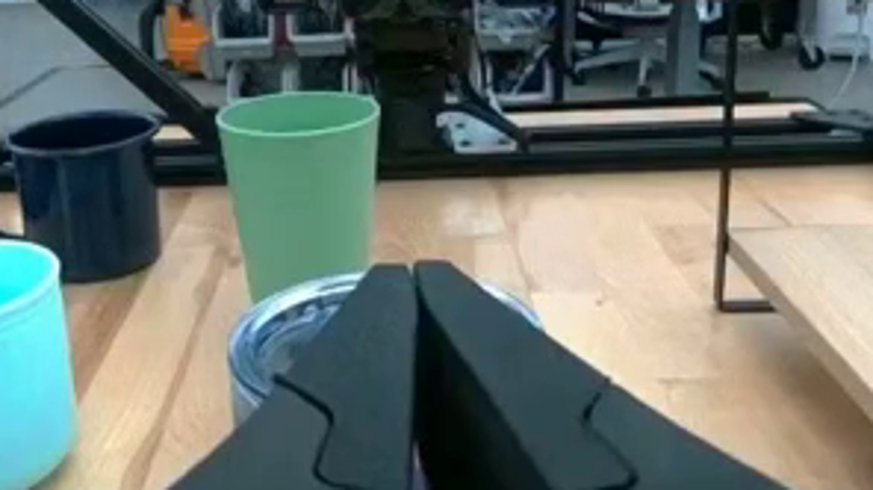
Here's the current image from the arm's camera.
Relative to the green cup at pixel (305, 246), where is the black mug at pixel (104, 190) along the camera's left/right, up/down and forward/back axes?
Left 124 mm, up 23 mm, forward 102 mm
With the gripper fingers opening to 50 mm, is the black mug narrow enough to fit between them?
Nope
